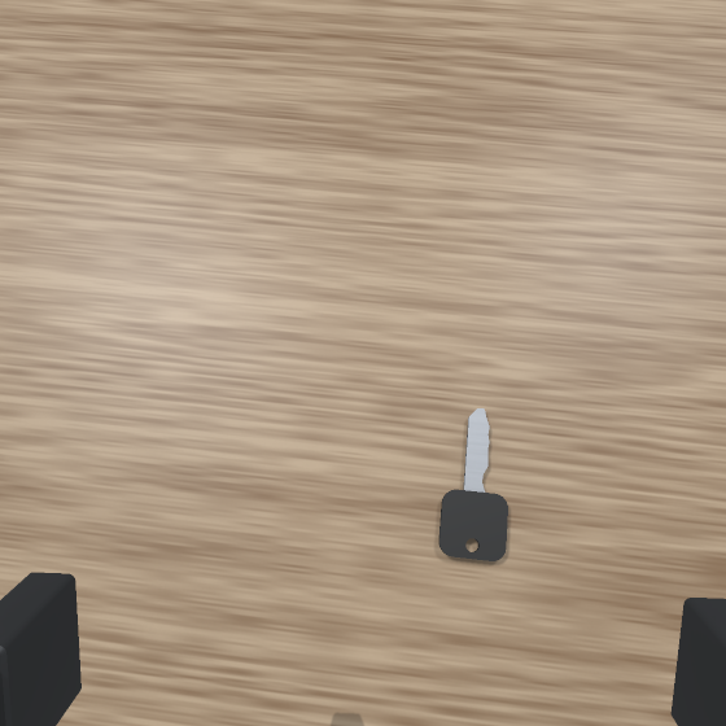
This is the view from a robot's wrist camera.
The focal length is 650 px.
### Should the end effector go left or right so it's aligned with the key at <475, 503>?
right

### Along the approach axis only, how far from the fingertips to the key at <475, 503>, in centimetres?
~9.5 cm

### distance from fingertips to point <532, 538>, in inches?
~4.2 in

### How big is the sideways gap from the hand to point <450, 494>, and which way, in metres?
right by 0.022 m

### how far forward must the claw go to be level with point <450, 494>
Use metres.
~0.096 m

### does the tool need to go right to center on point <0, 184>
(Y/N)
N

